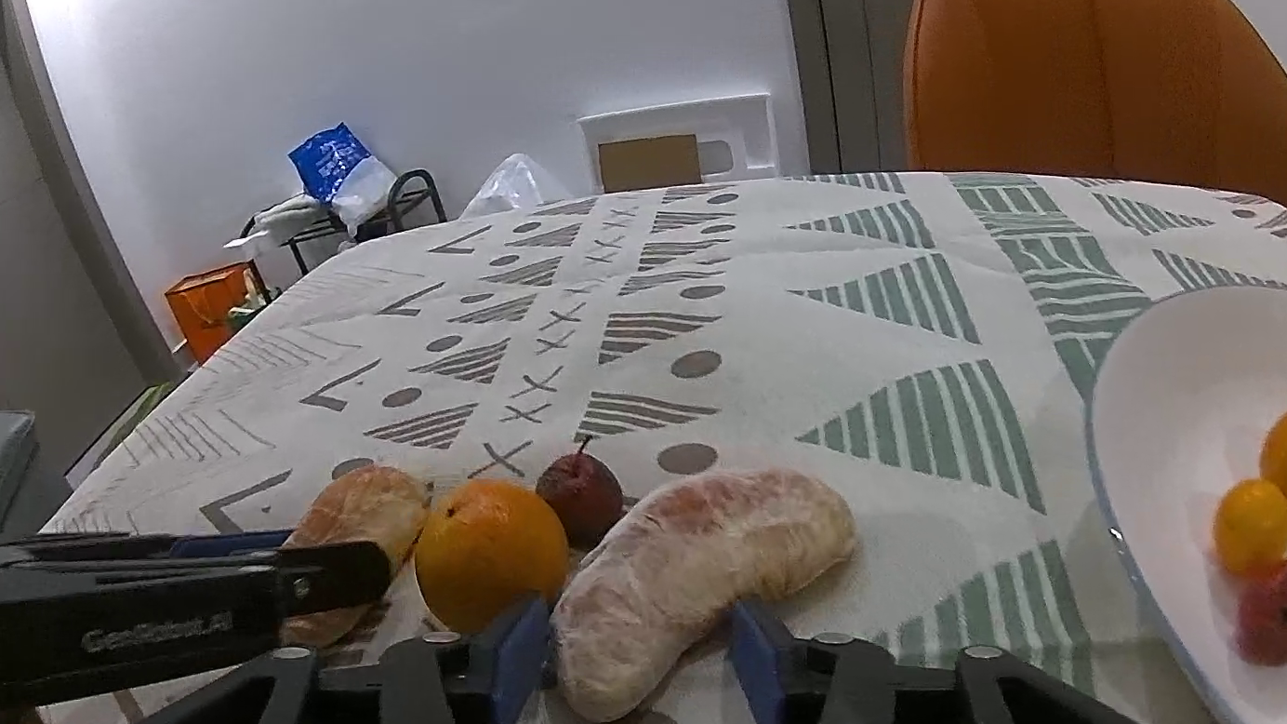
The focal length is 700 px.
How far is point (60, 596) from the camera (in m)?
0.09
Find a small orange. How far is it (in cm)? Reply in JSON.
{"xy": [488, 547], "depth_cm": 17.0}
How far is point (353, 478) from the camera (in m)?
0.21
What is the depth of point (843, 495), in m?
0.19
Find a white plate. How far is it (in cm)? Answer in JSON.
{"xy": [1197, 379], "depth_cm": 16.3}
